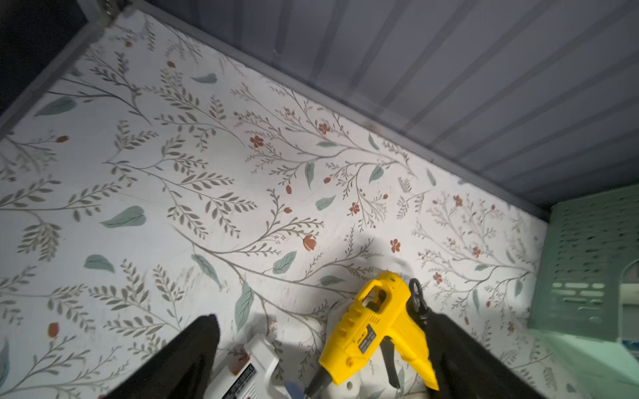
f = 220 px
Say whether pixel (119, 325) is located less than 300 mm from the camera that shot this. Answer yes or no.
yes
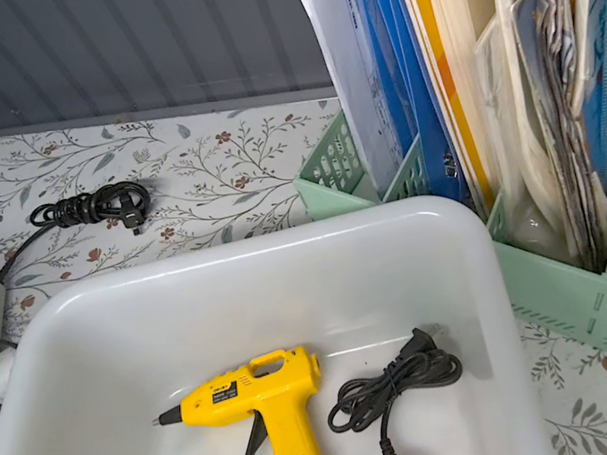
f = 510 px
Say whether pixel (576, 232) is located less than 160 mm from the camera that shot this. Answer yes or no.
no
